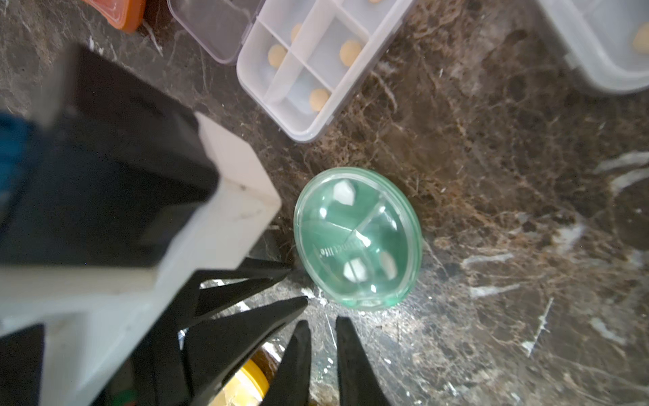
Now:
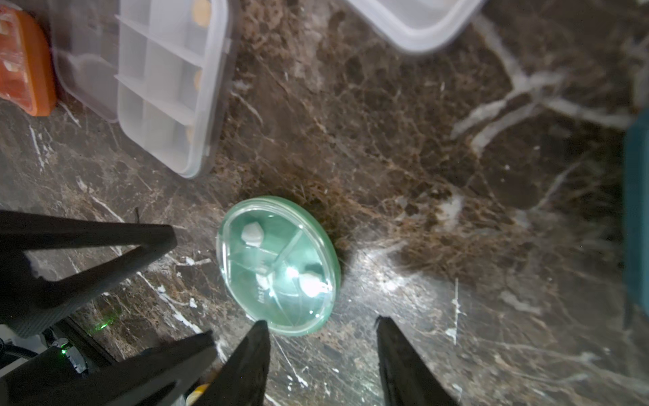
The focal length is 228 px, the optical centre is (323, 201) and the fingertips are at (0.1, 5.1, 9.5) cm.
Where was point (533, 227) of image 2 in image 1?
[644, 268]
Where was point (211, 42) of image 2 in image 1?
[388, 18]
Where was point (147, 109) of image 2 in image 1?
[285, 61]
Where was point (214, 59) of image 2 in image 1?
[382, 35]
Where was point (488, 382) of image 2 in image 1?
[549, 396]
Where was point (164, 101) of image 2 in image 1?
[302, 58]
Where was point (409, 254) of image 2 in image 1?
[511, 267]
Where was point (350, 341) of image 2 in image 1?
[415, 336]
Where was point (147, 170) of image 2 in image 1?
[233, 121]
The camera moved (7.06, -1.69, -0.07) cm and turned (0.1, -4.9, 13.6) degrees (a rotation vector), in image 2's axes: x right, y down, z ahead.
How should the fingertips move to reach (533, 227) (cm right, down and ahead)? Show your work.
Same point in image 1: (644, 268)
Lens distortion: small
Without the rotation = (644, 268) rotated by (-0.1, 4.9, -13.6) degrees = (719, 187)
Shift in x = 719 - 533 = 186 px
Pixels from centre = 719 - 323 = 396 px
Depth = (focal length * move right - pixels from centre * move ahead) / shift = (228 * 7.06 - 396 * (-0.07)) / 186 = (1609.68 - (-27.72)) / 186 = 1637.4 / 186 = 8.8 cm
Right of the camera = (x - centre x) * depth / focal length = (533 - 323) * 8.8 / 228 = 8.1 cm
Down from the camera = (y - centre y) * depth / focal length = (227 - 201) * 8.8 / 228 = 1.0 cm
Offset = (right, down, depth) - fingertips = (8.1, 1.0, 8.8) - (0.1, 5.1, 9.5) = (8.0, -4.1, -0.7) cm
Between the fingers? no
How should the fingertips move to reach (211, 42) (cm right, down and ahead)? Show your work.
Same point in image 1: (388, 18)
Lens distortion: small
Without the rotation = (388, 18) rotated by (-0.1, 4.9, -13.6) degrees = (363, 2)
Shift in x = 363 - 211 = 152 px
Pixels from centre = 363 - 323 = 40 px
Depth = (focal length * move right - pixels from centre * move ahead) / shift = (228 * 7.06 - 40 * (-0.07)) / 152 = (1609.68 - (-2.8)) / 152 = 1612.48 / 152 = 10.6 cm
Right of the camera ~ -5.3 cm
Down from the camera ~ -6.9 cm
Offset = (right, down, depth) - fingertips = (-5.3, -6.9, 10.6) - (0.1, 5.1, 9.5) = (-5.4, -12.0, 1.1) cm
Between the fingers? no
